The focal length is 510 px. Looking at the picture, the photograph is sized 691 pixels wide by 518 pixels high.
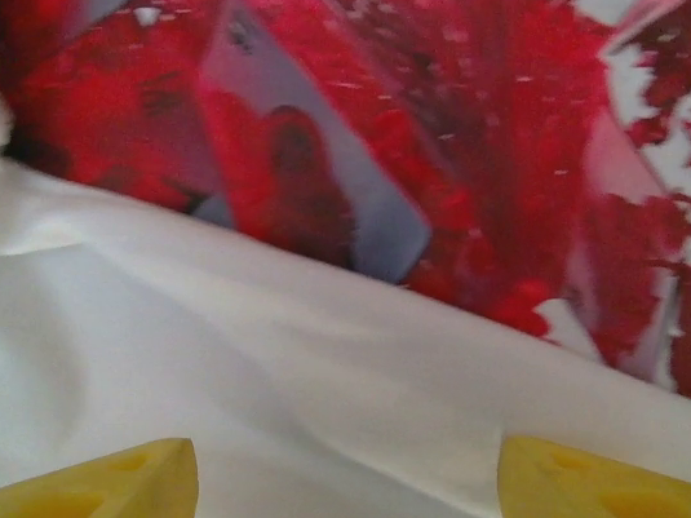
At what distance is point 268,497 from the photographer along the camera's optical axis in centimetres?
11.8

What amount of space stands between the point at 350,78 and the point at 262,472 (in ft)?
0.295

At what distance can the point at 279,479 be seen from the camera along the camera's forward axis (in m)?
0.116

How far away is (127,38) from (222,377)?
7.9cm

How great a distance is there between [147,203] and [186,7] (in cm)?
4.3

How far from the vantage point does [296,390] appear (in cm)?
11.4

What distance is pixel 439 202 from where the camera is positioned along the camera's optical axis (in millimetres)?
101

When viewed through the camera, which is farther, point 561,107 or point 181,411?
point 181,411

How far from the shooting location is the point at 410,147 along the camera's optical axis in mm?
101

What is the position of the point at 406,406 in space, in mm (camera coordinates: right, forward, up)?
(13, 106, -31)

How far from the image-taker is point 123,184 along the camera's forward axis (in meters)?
0.116

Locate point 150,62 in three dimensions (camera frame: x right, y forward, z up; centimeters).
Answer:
(-4.3, 11.1, 4.3)

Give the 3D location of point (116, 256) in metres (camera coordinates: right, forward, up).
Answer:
(-0.053, 0.117, 0.001)

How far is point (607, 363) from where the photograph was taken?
0.097 metres

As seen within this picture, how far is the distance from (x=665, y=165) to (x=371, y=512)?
0.093 m

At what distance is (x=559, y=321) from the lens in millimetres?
98

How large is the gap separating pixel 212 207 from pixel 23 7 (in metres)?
0.066

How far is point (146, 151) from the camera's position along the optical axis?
11.3cm

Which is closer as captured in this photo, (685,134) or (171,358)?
(685,134)

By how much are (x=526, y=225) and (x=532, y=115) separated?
21 mm

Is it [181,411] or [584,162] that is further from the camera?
[181,411]
